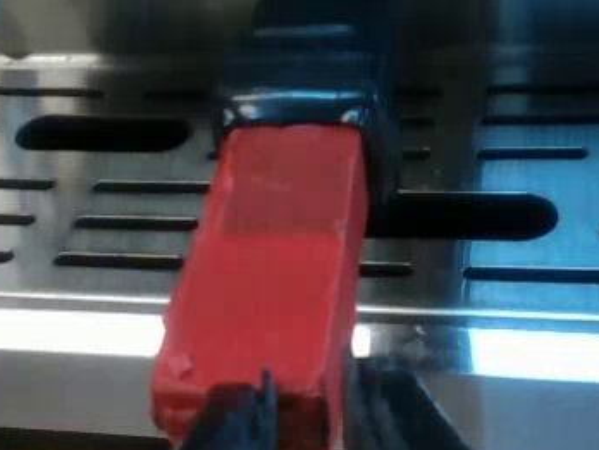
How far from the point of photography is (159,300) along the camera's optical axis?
0.888ft

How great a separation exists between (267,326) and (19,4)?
26.9 cm

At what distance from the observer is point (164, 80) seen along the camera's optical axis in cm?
35.7

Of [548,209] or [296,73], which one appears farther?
[548,209]

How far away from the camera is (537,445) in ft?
0.79

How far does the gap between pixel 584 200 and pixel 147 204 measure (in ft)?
0.40

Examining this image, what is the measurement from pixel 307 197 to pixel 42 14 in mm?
246

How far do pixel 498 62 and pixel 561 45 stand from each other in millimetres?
21

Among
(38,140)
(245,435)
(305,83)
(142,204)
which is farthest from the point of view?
(38,140)

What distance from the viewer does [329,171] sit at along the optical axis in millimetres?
149

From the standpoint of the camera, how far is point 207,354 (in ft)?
0.40

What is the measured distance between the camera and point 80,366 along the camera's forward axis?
26.4 cm

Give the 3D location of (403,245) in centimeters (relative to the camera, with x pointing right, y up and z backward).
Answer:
(2.7, -0.5, -27.5)

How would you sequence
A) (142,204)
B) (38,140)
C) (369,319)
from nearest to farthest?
1. (369,319)
2. (142,204)
3. (38,140)

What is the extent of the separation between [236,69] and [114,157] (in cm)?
16.9

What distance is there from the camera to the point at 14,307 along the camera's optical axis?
0.908 feet

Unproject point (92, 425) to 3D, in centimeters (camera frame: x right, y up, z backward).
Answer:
(-5.4, -5.2, -27.2)

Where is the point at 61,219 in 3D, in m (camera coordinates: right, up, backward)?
(-0.069, 0.001, -0.304)

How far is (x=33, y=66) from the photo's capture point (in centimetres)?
37.2

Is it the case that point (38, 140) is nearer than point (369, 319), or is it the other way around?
point (369, 319)

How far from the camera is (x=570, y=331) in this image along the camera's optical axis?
24.5 centimetres

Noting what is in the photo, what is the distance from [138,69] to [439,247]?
5.54 inches

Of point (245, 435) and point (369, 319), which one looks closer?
point (245, 435)
